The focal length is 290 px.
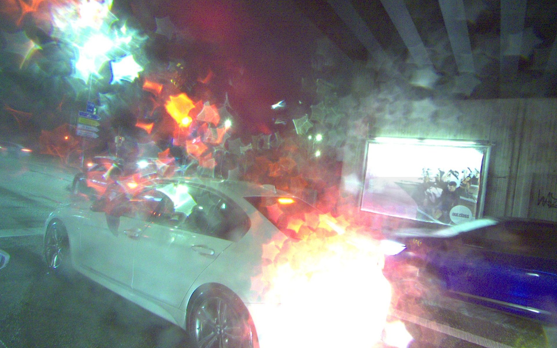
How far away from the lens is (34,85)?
182ft

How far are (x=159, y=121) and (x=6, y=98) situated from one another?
31302 millimetres

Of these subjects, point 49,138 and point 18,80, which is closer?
point 49,138

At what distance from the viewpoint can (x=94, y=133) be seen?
2512 cm

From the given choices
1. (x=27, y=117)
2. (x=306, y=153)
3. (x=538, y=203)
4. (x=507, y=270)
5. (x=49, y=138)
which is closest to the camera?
(x=507, y=270)

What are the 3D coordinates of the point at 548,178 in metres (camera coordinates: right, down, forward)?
(7.86, 0.14, 8.33)

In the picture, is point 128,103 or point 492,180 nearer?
point 492,180

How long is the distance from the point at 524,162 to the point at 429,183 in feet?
8.61

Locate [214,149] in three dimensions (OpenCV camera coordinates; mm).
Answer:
(-14955, -5620, 67553)

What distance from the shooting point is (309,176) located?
1623 centimetres

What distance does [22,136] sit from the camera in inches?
1870

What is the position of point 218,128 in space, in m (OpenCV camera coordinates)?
(-15.25, -11.10, 74.00)

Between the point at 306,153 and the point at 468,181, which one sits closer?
the point at 468,181

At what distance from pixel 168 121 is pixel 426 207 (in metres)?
59.2

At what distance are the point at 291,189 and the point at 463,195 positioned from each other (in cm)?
820

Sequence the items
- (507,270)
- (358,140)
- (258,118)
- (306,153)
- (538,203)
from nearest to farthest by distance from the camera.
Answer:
(507,270), (538,203), (358,140), (258,118), (306,153)

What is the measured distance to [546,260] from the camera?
370cm

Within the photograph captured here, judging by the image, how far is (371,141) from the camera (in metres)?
10.7

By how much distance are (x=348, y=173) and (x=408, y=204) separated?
243cm

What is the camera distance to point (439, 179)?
9614 mm

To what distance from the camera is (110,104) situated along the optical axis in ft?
84.1

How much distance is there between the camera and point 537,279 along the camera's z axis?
12.0 ft

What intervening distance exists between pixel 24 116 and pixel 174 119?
24.6m
